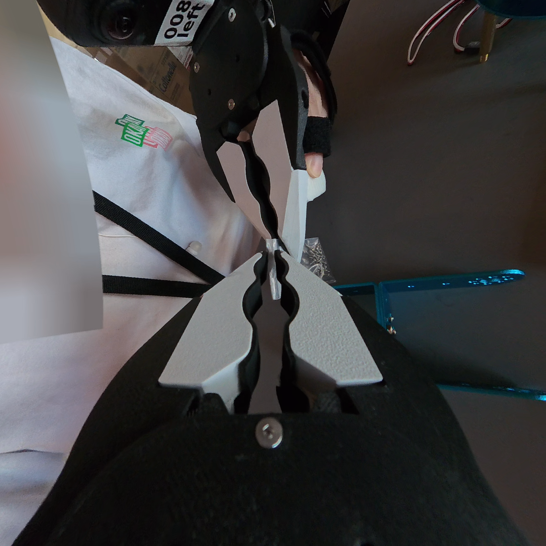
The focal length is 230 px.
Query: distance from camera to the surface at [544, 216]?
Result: 125 millimeters.
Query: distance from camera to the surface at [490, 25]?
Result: 145 millimeters.
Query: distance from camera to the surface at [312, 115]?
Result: 167 millimeters.
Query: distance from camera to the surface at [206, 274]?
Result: 241 millimeters.
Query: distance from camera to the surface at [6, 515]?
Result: 166 millimeters.
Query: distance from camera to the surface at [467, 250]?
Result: 140 millimeters.
